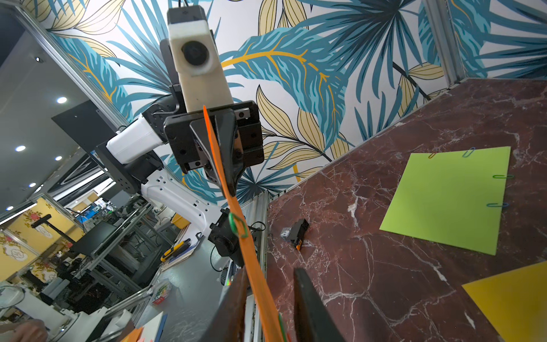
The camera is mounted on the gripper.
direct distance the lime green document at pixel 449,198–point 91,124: 44.1 in
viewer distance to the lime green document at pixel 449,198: 13.2 in
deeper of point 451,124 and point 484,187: point 451,124
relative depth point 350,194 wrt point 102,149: 3.5 in
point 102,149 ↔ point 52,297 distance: 92.9 in
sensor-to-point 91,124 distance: 29.8 in
